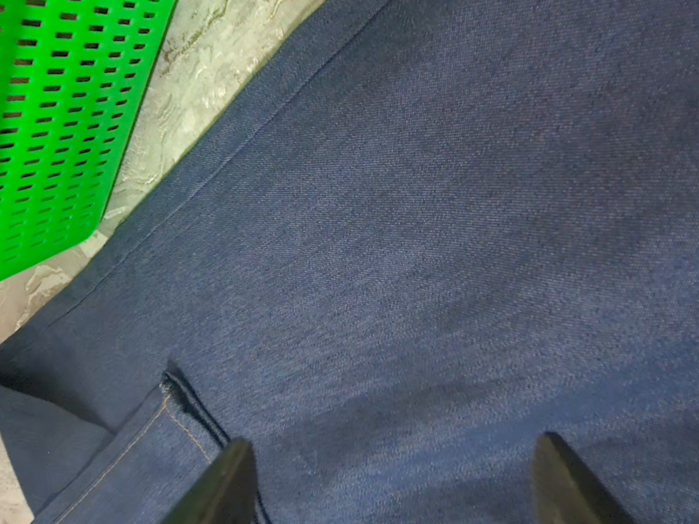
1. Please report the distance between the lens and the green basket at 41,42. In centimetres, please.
about 15.2 cm
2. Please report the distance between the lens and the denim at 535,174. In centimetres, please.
about 14.5 cm
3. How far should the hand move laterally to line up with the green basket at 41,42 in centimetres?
12.2 cm left
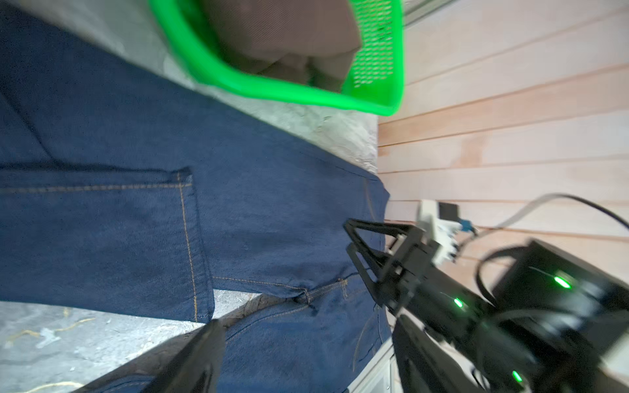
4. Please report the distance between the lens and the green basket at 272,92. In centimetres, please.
about 19.7 cm
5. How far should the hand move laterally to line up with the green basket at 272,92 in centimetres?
2.9 cm left
